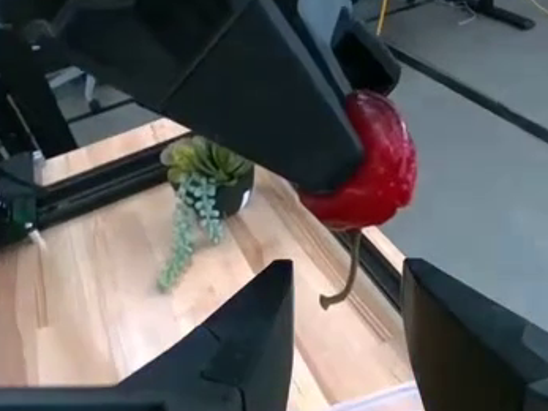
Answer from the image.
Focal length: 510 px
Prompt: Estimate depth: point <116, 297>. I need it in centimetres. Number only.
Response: 55.9

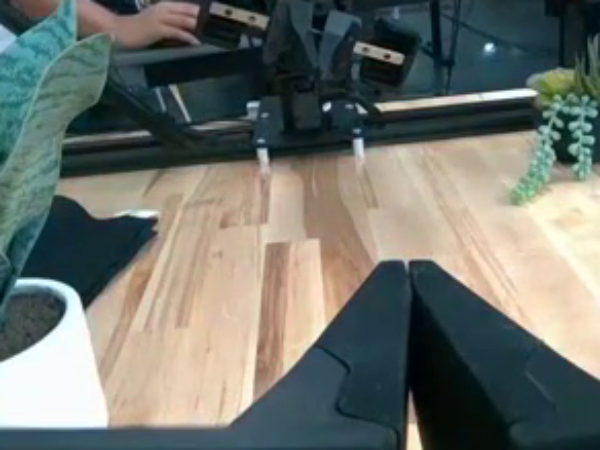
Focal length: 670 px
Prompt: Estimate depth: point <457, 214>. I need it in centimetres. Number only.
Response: 57.1

